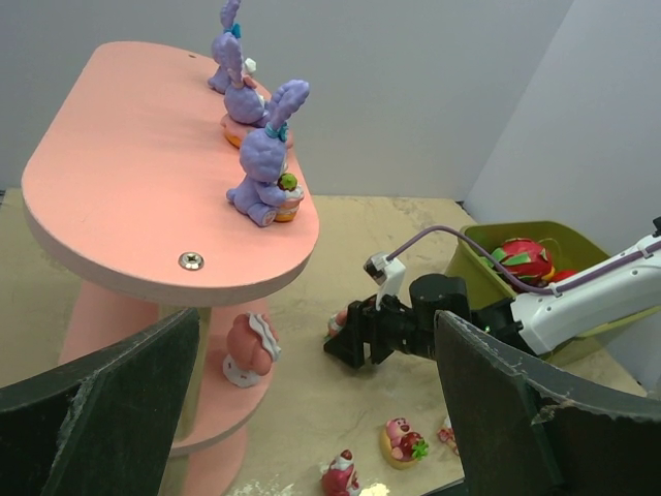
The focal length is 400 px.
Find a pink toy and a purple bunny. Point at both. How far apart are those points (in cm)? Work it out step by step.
Pink toy: pixel (253, 350), depth ≈ 32.6 cm
Purple bunny: pixel (258, 196), depth ≈ 25.6 cm
Difference across the image ≈ 11.7 cm
Depth difference = 32.6 - 25.6 = 7.0 cm
Total distance = √(difference across the image² + depth difference²) = √(11.7² + 7.0²) = 13.6 cm
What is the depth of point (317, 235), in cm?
27.8
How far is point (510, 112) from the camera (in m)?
1.108
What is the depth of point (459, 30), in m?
0.888
